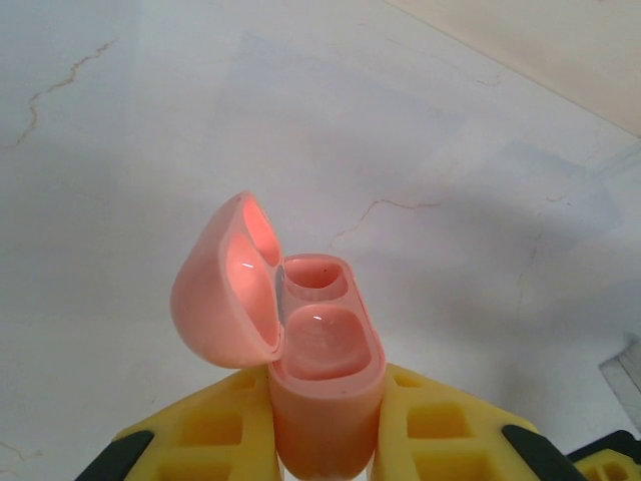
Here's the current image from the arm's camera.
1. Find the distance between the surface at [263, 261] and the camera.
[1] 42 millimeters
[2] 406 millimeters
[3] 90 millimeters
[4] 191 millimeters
3
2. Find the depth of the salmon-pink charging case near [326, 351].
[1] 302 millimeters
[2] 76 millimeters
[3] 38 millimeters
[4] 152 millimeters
2
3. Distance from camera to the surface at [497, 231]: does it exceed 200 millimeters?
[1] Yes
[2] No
1
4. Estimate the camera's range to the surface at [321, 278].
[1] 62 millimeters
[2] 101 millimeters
2
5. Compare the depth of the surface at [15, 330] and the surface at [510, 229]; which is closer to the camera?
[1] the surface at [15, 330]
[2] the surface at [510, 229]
1
